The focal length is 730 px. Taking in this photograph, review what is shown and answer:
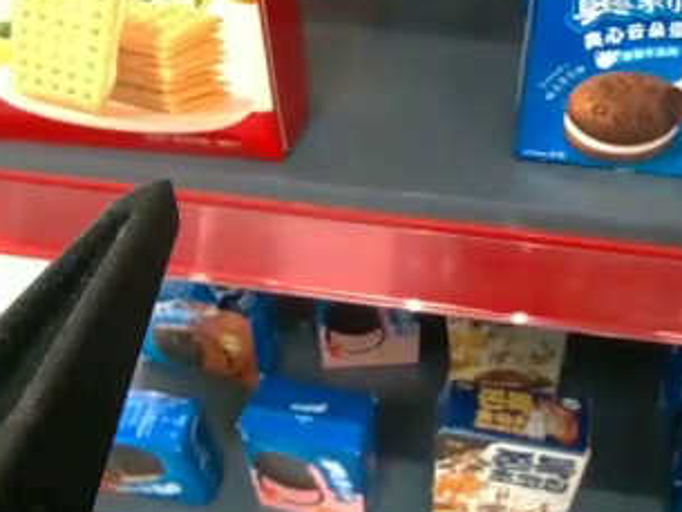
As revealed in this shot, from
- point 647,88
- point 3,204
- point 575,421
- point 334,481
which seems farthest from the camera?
point 334,481

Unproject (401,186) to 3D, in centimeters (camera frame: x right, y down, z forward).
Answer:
(2.6, -2.9, 30.9)

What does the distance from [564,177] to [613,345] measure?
479 millimetres

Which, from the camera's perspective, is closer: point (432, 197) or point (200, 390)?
point (432, 197)

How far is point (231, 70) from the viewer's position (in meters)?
0.292

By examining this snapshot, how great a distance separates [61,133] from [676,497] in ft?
1.804

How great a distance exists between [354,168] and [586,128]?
0.327 ft

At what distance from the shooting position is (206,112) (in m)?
0.308

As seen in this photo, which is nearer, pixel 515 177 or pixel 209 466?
pixel 515 177

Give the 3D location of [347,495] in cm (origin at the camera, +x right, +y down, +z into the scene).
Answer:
(0.7, 19.0, 58.6)

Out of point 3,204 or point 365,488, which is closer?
point 3,204

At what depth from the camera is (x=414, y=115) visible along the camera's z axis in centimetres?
34.3

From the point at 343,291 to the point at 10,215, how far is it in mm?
154

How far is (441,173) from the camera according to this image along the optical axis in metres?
0.314

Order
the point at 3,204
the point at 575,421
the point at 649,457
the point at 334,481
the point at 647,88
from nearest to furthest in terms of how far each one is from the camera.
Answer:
the point at 647,88, the point at 3,204, the point at 575,421, the point at 334,481, the point at 649,457

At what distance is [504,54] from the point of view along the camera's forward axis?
375 mm

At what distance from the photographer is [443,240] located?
300 millimetres

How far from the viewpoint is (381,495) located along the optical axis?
639 millimetres

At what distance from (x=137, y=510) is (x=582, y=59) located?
542 mm

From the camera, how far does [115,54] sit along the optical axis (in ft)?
0.961

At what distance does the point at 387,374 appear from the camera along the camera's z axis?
0.716m

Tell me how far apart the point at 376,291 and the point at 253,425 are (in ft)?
0.910

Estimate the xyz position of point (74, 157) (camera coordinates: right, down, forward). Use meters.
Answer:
(-0.115, -0.043, 0.333)
